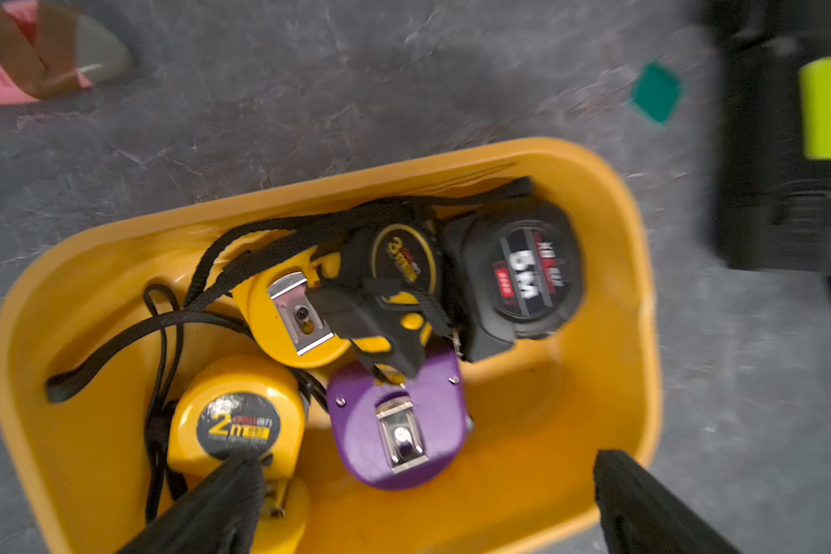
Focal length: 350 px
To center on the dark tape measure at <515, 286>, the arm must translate right.
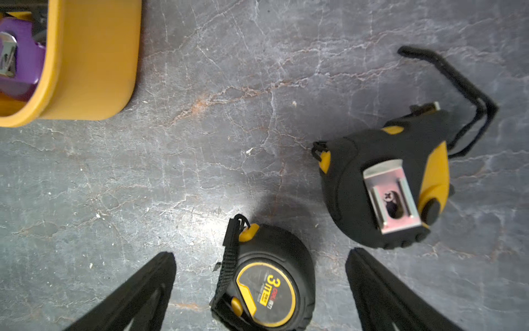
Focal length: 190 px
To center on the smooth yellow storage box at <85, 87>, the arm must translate left.
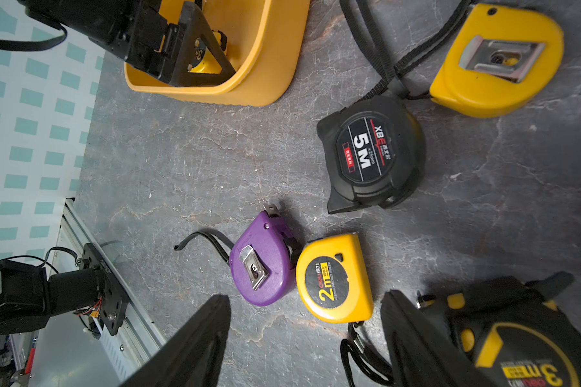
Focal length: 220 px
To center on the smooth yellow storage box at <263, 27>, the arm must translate left.
